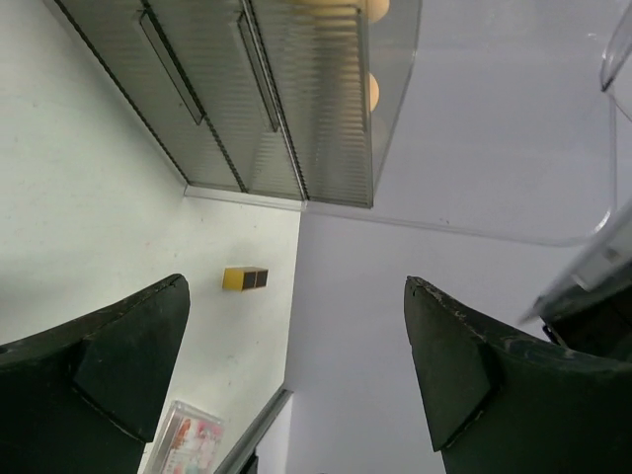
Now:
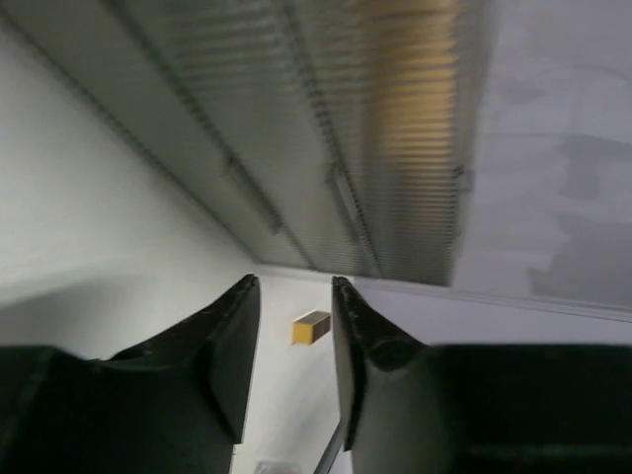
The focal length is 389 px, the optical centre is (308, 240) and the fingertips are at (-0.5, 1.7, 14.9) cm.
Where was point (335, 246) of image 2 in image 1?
[257, 151]
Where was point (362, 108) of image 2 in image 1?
out of view
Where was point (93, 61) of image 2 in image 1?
out of view
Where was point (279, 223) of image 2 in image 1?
[200, 114]
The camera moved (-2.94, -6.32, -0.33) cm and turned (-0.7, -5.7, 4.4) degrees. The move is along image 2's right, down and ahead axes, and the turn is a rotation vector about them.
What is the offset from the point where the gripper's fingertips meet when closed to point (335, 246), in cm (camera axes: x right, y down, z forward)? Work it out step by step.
Match in image 1: (257, 151)
Lens distortion: small
Without the rotation = (257, 151) rotated by (0.7, 5.7, -4.4) degrees = (289, 149)
Parallax in y = 149 - 246 = -97 px
Pixels from centre = 149 - 240 = -91 px
Depth = (focal length * move down - pixels from centre * move ahead) / parallax = (389 * (-6.32) - (-91) * (-0.33)) / (-97) = (-2458.48 - 30.03) / (-97) = -2488.51 / (-97) = 25.7 cm
Right of the camera = (x - centre x) * depth / focal length = (335 - 308) * 25.7 / 389 = 1.8 cm
Down from the camera = (y - centre y) * depth / focal length = (246 - 240) * 25.7 / 389 = 0.4 cm
From the fingertips = (right, down, depth) - fingertips = (1.8, 0.4, 25.7) - (-0.5, 1.7, 14.9) = (2.3, -1.3, 10.8) cm
Between the fingers? no
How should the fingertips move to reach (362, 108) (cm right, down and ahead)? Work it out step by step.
Match in image 1: out of view, so can't triangulate
Depth by eye ≈ 13.3 cm
Right of the camera = (x - centre x) * depth / focal length = (362 - 308) * 13.3 / 389 = 1.8 cm
Down from the camera = (y - centre y) * depth / focal length = (108 - 240) * 13.3 / 389 = -4.5 cm
From the fingertips = (right, down, depth) - fingertips = (1.8, -4.5, 13.3) - (-0.5, 1.7, 14.9) = (2.3, -6.2, -1.6) cm
Between the fingers? no
